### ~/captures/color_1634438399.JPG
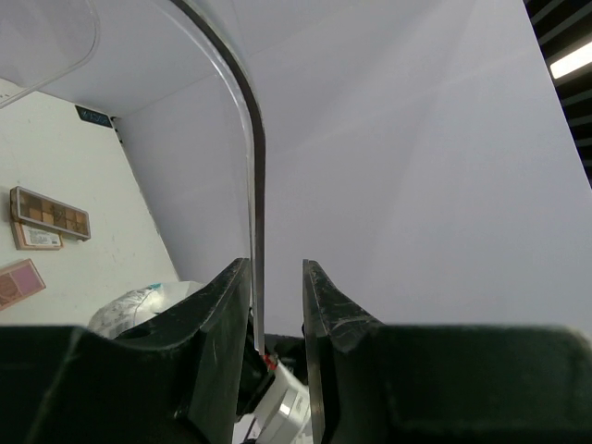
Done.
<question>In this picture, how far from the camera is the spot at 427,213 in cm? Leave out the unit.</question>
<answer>80.4</answer>
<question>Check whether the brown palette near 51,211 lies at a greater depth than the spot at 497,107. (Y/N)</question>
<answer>N</answer>
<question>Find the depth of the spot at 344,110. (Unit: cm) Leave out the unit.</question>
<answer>81.3</answer>
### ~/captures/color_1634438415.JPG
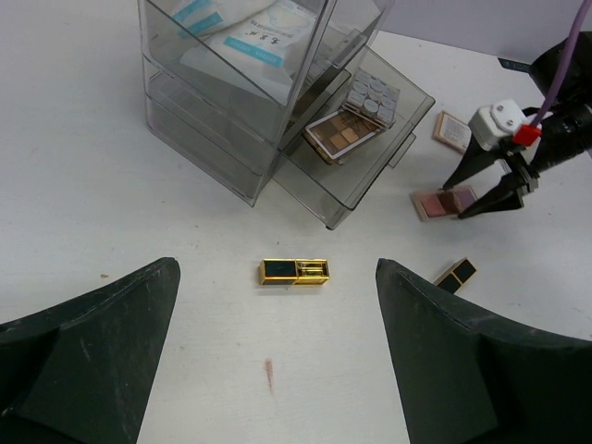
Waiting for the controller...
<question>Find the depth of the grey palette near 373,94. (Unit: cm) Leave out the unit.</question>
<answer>45.2</answer>
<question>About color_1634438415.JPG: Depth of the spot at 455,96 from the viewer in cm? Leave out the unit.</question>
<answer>66.8</answer>
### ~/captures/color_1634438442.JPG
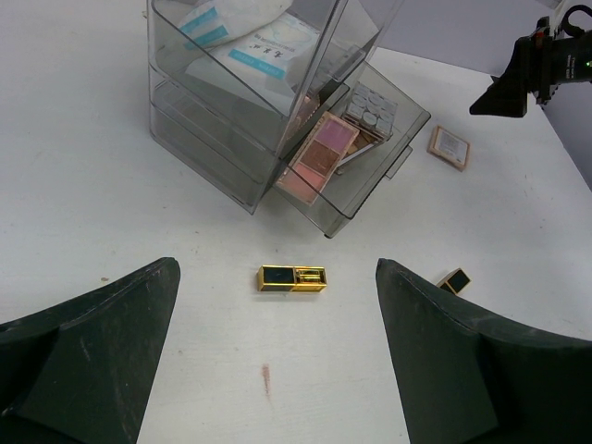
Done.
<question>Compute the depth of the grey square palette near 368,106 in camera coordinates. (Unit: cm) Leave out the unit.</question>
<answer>46.6</answer>
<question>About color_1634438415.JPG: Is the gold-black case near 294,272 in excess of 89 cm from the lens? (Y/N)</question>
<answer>N</answer>
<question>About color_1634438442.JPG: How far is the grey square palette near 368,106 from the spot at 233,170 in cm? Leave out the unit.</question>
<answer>19.7</answer>
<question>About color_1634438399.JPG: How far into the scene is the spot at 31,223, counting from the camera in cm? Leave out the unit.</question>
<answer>50.9</answer>
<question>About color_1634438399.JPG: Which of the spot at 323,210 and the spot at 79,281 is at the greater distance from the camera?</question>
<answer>spot at 323,210</answer>
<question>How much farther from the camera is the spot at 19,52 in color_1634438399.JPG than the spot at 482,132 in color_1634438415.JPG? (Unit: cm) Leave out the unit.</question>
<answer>15.6</answer>
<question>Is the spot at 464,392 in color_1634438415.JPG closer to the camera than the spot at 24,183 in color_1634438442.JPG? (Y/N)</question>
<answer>Y</answer>
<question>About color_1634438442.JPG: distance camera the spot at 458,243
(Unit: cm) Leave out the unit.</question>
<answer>53.0</answer>
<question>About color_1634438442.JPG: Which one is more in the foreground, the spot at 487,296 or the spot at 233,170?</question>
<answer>spot at 233,170</answer>
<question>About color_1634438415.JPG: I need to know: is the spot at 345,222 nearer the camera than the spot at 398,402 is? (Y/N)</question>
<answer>N</answer>
